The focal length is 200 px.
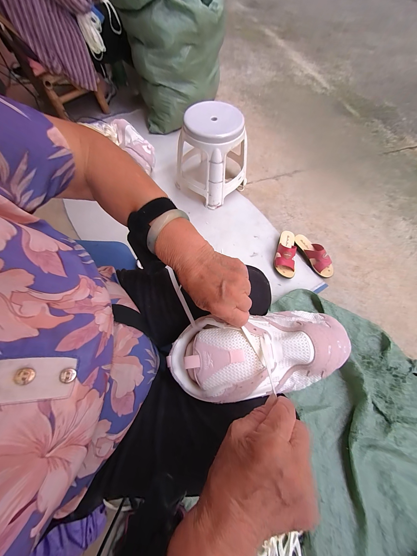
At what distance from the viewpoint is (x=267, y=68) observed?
1.67m

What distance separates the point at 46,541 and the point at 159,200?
84.1 centimetres

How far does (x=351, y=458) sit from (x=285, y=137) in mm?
1627

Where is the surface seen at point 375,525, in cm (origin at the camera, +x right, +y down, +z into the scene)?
(46.7, 69.4, 53.8)

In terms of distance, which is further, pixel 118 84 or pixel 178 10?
pixel 118 84

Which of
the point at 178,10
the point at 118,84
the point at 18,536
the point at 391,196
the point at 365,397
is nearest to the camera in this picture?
the point at 18,536

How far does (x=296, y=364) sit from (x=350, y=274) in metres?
0.81

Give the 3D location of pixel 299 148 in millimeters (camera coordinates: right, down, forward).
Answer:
(577, -822, 1287)

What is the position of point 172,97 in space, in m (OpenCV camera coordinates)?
(-0.186, -0.943, 1.071)

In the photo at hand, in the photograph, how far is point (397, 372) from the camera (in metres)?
0.69

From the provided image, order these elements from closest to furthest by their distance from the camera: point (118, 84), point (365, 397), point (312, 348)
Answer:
point (312, 348), point (365, 397), point (118, 84)

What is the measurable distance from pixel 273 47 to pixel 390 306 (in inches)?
94.02

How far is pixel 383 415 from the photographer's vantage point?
641mm

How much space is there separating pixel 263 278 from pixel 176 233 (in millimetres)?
184

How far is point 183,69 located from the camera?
3.272 feet

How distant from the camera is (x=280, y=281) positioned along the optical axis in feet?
2.80

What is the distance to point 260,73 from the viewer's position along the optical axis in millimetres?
1646

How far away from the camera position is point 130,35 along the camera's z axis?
3.079 ft

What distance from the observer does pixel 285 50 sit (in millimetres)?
1770

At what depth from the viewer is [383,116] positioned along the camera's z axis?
1409mm

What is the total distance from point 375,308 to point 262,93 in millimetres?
1554

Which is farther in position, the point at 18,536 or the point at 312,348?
the point at 312,348

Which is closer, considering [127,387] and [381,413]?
[127,387]
